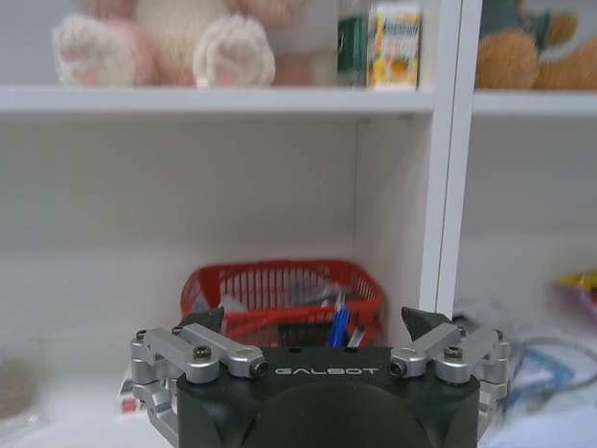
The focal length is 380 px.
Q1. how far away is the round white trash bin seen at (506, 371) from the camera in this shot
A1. no round white trash bin in view

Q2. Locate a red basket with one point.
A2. (281, 294)

